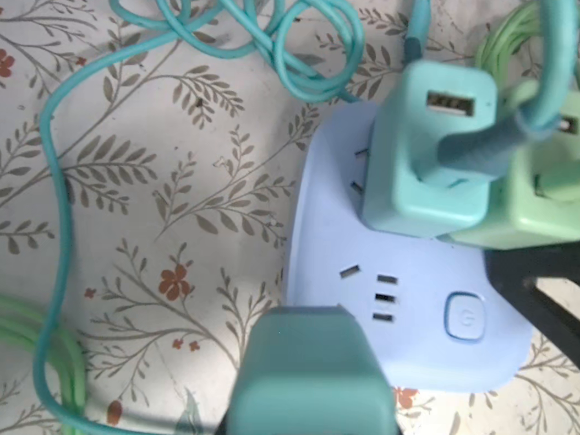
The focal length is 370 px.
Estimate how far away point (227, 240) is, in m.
0.160
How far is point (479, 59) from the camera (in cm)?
17.8
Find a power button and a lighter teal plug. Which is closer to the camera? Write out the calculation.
Power button: pixel (465, 310), depth ≈ 13.2 cm
Lighter teal plug: pixel (443, 97), depth ≈ 9.9 cm
Depths: 9.9 < 13.2
Answer: lighter teal plug
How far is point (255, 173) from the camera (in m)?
0.166
